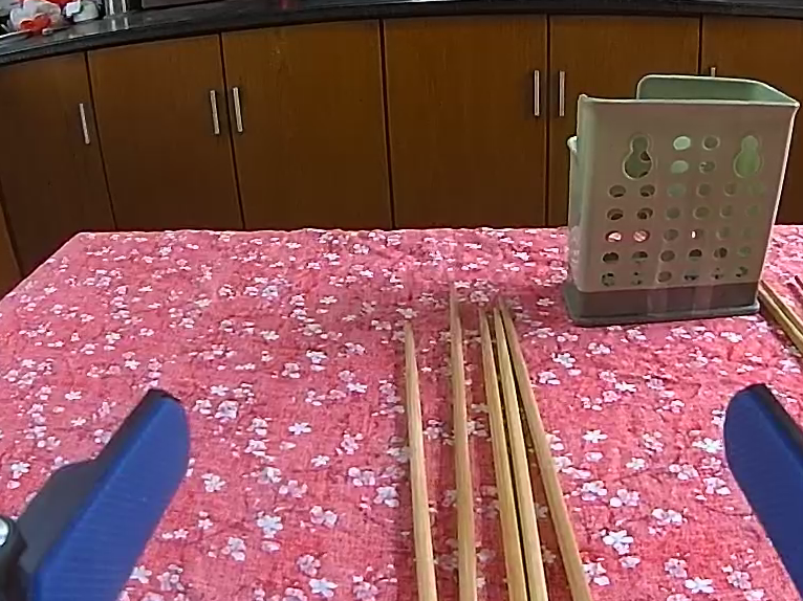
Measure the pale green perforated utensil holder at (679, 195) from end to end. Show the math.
Real span ≈ 15.6 cm
Endpoints: (676, 321), (685, 76)
Apparent span = √((685 - 676)² + (321 - 76)²) = 245 px
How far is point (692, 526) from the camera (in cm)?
23.6
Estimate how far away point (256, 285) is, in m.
0.44
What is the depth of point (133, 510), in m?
0.08
